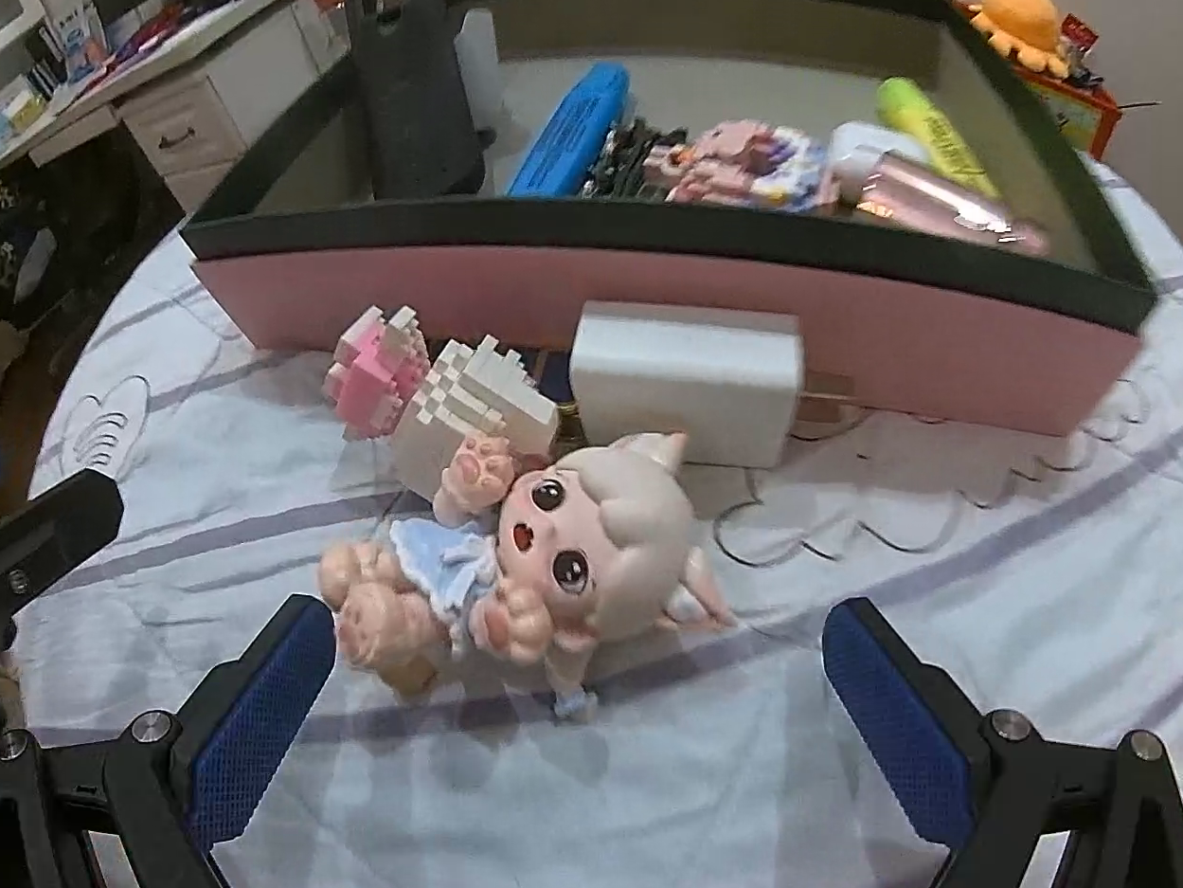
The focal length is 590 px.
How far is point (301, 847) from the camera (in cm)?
10.5
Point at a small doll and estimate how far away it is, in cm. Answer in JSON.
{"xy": [549, 556], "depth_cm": 10.5}
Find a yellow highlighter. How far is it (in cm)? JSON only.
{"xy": [938, 135], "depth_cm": 18.1}
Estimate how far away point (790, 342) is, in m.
0.119
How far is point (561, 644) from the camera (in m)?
0.106
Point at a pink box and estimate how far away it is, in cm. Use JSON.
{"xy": [934, 351], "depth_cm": 12.1}
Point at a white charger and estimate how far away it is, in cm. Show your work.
Pixel: (687, 381)
Endpoints: (571, 375), (801, 395)
Size in pixels = √((801 - 571)² + (395 - 375)²) = 231 px
Physical size ≈ 5.0 cm
Distance from the camera = focal length × physical size / size in pixels = 590 × 5.0 / 231 = 12.8 cm
